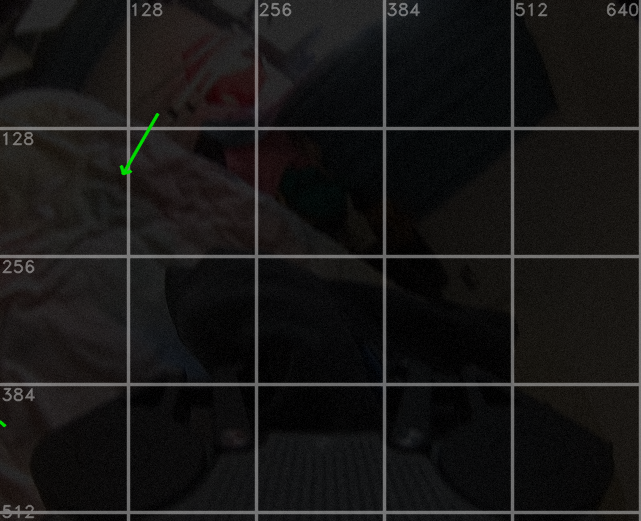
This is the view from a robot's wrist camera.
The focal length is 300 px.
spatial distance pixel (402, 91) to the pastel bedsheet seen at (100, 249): 1.7 m
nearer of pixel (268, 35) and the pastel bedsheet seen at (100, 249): The pastel bedsheet seen at (100, 249)
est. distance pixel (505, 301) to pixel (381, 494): 1.7 m
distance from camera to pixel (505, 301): 1.5 m
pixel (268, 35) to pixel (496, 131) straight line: 1.7 m
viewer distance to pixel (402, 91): 1.5 m
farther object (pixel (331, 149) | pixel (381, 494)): Pixel (331, 149)
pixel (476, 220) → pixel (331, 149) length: 1.1 m
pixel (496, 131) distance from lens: 1.7 m
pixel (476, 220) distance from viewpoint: 1.9 m
